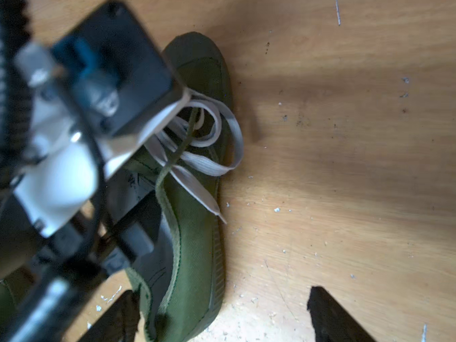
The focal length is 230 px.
[request] Tell me the sideways offset of the shoe at [177, 278] relative to the end effector. A rough figure will do.
[reply] left 1 inch
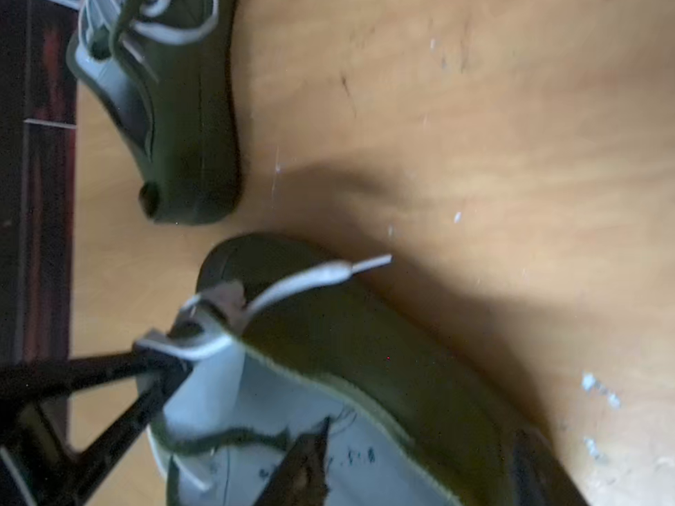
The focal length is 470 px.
[request] Tell me the sideways offset of the shoe at [150, 47] relative to the end effector. A rough figure will do.
[reply] left 7 inches
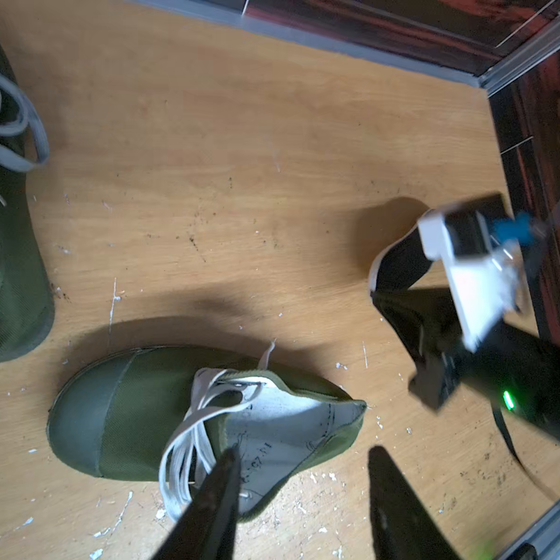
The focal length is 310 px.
[request] Tell me the sideways offset of the shoe at [124, 432] relative to the end effector. A rough figure will do.
[reply] left 5 inches
